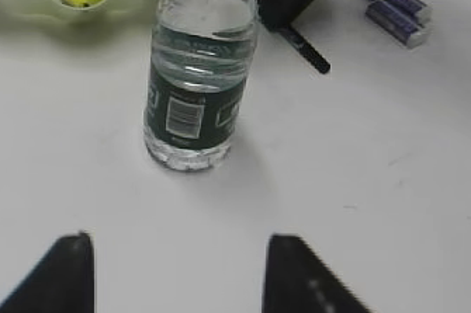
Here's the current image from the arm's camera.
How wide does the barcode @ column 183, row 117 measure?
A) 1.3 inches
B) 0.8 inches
B)
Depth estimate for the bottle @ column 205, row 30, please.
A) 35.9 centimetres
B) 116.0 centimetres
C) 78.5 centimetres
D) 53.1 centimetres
A)
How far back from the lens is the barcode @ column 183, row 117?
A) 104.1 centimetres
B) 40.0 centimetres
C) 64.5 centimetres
B)
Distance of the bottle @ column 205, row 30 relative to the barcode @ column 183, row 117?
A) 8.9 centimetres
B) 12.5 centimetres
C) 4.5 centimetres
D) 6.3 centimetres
D)
